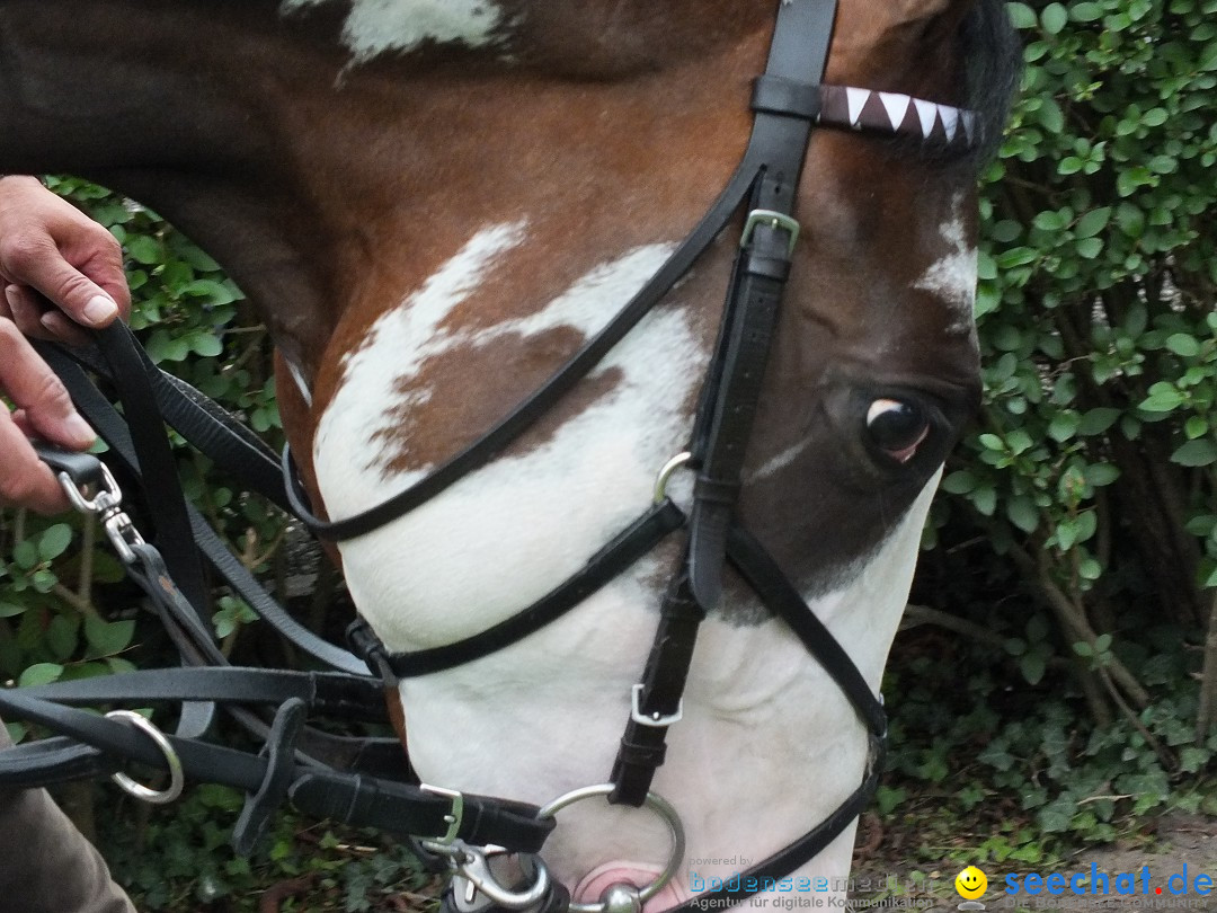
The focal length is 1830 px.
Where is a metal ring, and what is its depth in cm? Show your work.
Pixel: (168, 759)
Endpoints: (131, 710), (166, 804)
Apparent size = sqrt((166 - 131)^2 + (804 - 710)^2) = 100 px
Real size: about 5.0 cm
Depth = focal length * real size / apparent size = 1830 * 5.0 / 100 = 91.5 cm
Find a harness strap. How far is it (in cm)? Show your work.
Pixel: (542, 395)
Endpoints: (334, 541), (754, 179)
Apparent size = sqrt((754 - 334)^2 + (541 - 179)^2) = 554 px
Real size: about 26.2 cm
Depth = focal length * real size / apparent size = 1830 * 26.2 / 554 = 86.5 cm
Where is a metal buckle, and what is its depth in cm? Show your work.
Pixel: (106, 513)
Endpoints: (67, 473), (135, 559)
Apparent size = sqrt((135 - 67)^2 + (559 - 473)^2) = 110 px
Real size: about 6.0 cm
Depth = focal length * real size / apparent size = 1830 * 6.0 / 110 = 99.8 cm
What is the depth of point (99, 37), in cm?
88.2
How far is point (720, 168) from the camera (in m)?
0.863
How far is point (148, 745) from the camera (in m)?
0.913
